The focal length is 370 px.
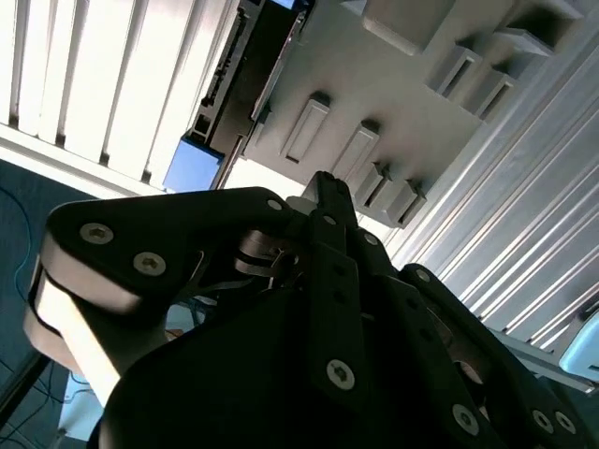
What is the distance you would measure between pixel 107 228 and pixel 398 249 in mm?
338

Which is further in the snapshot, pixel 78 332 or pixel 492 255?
pixel 492 255

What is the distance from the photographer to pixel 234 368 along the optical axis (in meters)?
0.067

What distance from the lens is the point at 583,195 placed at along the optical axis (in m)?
0.346

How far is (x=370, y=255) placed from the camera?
119mm

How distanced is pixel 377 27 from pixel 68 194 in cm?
143.9

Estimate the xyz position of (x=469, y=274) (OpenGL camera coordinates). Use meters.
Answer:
(0.185, -0.056, -0.399)

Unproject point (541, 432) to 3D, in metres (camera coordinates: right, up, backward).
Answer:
(0.053, -0.046, -0.079)

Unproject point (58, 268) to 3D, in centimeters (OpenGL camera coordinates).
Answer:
(-4.8, -0.9, -7.3)

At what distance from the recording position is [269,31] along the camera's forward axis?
0.142 meters

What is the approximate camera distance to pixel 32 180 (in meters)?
1.282

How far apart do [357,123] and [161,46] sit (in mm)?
168

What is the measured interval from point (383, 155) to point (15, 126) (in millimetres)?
327

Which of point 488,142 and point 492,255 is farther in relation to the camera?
point 492,255

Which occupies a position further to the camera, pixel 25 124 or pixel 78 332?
pixel 25 124

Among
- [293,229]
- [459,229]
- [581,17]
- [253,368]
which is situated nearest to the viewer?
[253,368]

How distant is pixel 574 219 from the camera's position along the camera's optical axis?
1.181 feet

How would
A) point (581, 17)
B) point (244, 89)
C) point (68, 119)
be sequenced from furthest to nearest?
point (68, 119) → point (581, 17) → point (244, 89)

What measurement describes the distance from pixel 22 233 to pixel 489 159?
64.27 inches

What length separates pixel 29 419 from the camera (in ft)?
5.997

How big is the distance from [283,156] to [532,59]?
0.208 metres

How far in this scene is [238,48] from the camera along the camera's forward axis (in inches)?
5.75

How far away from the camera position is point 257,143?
1.050 feet
